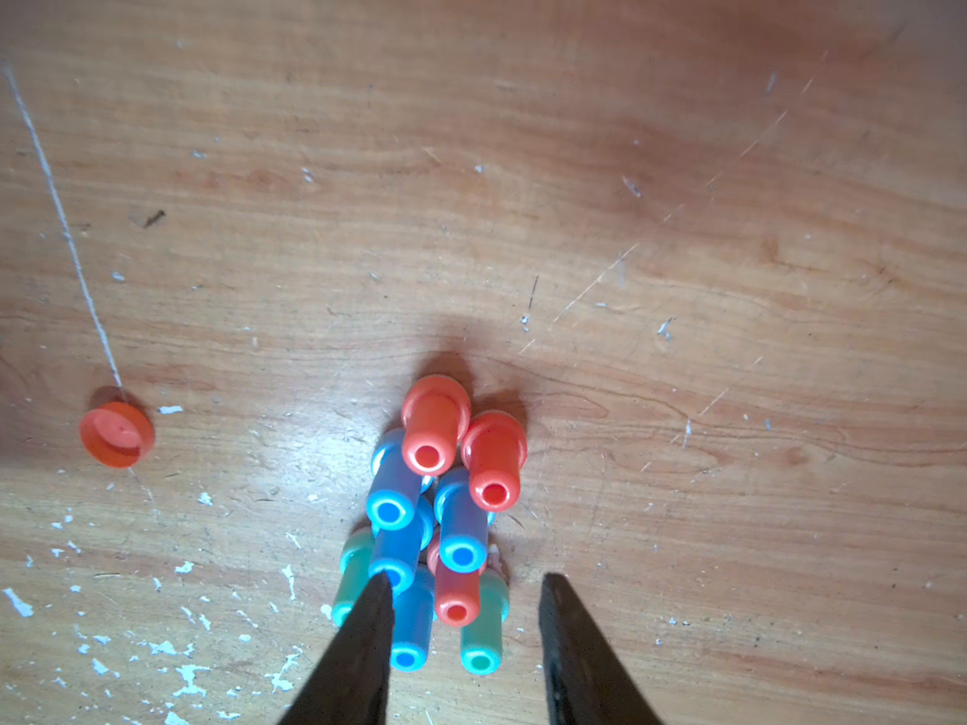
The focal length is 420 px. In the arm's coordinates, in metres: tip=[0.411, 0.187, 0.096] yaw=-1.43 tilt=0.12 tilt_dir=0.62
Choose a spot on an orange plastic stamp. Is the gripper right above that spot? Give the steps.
Orange plastic stamp: pixel (495, 440)
Spot straight below the gripper: (479, 462)
Error right in the image ≈ 0.005 m
Error up in the image ≈ 0.002 m
Image right, in the arm's axes = (cos(yaw), sin(yaw)) = (cos(-1.43), sin(-1.43)) = (0.140, -0.990)
Image up, in the arm's axes = (-sin(yaw), cos(yaw)) = (0.990, 0.140)
Move = error right · image right + error up · image up = 0.005 · (0.140, -0.990) + 0.002 · (0.990, 0.140) = (0.003, -0.005) m
New position = tip + move = (0.411, 0.187) + (0.003, -0.005) = (0.414, 0.182) m
Distance to move = √(0.003² + (-0.005)²) = 0.006 m
Lined up (within 0.02 m)? 0.006 < 0.02, so yes
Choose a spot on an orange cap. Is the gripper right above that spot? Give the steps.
Orange cap: pixel (115, 427)
Spot straight below the gripper: (479, 462)
Error right in the image ≈ -0.156 m
Error up in the image ≈ -0.007 m (measured in the arm's xy plane; from this camera angle, the point appears above the landing spot)
Image right, in the arm's axes = (cos(yaw), sin(yaw)) = (cos(-1.43), sin(-1.43)) = (0.140, -0.990)
Image up, in the arm's axes = (-sin(yaw), cos(yaw)) = (0.990, 0.140)
Move = error right · image right + error up · image up = -0.156 · (0.140, -0.990) + (-0.007) · (0.990, 0.140) = (-0.029, 0.153) m
New position = tip + move = (0.411, 0.187) + (-0.029, 0.153) = (0.382, 0.340) m
Distance to move = √((-0.029)² + 0.153²) = 0.156 m
Lined up (within 0.02 m)? 0.156 ≥ 0.02, so no
